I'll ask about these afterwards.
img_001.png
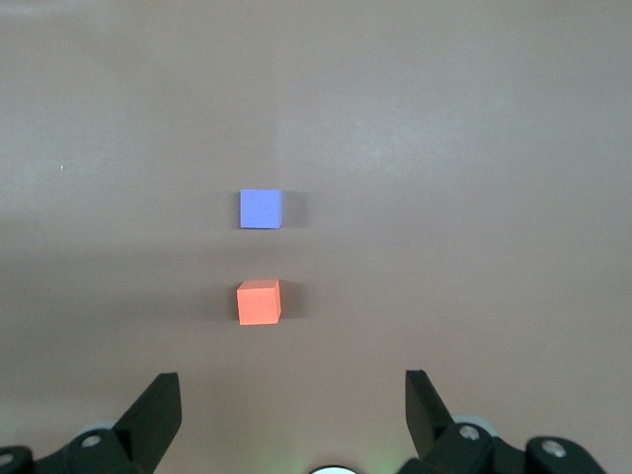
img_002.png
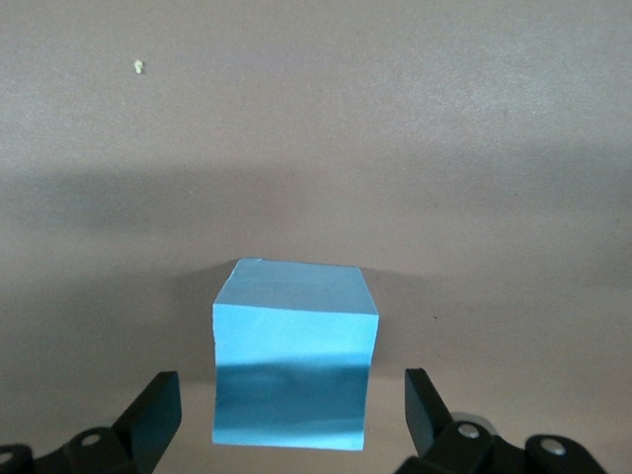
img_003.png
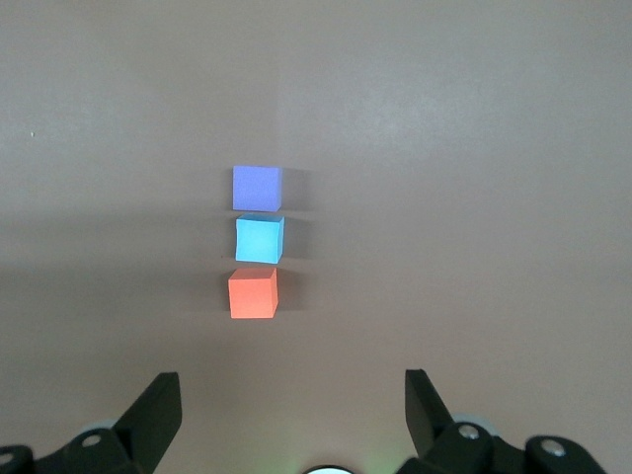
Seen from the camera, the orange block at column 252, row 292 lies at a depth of 55.7 cm.
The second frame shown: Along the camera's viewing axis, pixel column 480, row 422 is 22.1 cm out.
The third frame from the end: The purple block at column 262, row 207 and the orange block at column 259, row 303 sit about 15.7 cm from each other.
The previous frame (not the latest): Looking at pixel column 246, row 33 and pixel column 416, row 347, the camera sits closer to pixel column 246, row 33.
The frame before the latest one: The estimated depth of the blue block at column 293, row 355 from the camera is 13.6 cm.
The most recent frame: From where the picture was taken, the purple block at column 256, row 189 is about 52.1 cm away.
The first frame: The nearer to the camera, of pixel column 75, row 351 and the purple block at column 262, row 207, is the purple block at column 262, row 207.
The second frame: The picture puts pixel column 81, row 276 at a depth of 19.3 cm.
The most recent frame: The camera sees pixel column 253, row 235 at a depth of 54.0 cm.
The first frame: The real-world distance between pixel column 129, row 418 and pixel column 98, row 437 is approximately 1.0 cm.
